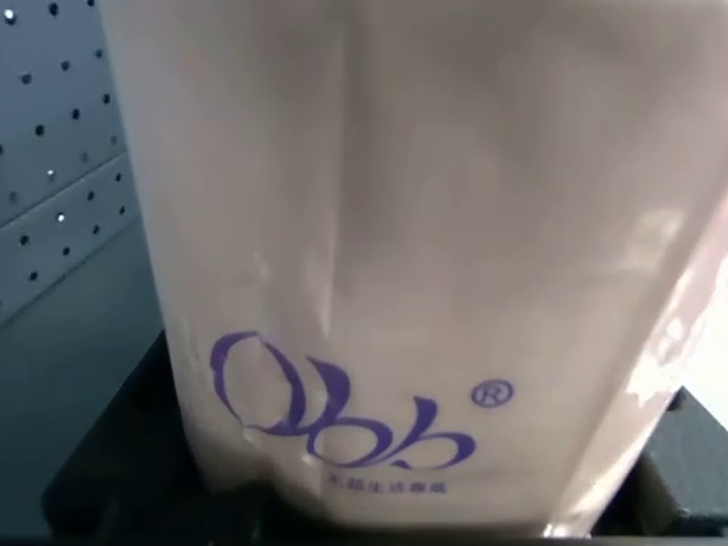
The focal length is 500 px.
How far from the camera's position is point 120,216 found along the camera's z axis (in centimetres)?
30.2

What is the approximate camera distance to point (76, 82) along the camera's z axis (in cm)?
25.0

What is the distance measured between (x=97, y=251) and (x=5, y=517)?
15.2 centimetres

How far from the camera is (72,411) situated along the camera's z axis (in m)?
0.223

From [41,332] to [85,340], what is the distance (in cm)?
2.1

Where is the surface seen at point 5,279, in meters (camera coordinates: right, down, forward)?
(-0.173, 0.003, 0.232)

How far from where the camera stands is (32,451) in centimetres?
20.6

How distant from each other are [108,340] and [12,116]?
0.115m

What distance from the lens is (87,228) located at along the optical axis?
0.276m

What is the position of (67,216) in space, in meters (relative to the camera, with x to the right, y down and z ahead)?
(-0.160, -0.031, 0.262)

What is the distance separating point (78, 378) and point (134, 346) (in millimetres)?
31

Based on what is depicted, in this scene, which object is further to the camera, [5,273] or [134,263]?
[134,263]

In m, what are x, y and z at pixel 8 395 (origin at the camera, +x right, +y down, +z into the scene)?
(-0.161, 0.055, 0.218)

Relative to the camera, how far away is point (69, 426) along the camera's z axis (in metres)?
0.217

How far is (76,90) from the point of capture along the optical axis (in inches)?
9.88

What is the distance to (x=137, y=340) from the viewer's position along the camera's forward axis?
260 millimetres

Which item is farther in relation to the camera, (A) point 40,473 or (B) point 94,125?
(B) point 94,125

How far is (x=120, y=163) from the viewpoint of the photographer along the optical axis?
29.4 centimetres

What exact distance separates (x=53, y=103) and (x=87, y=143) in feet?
0.093
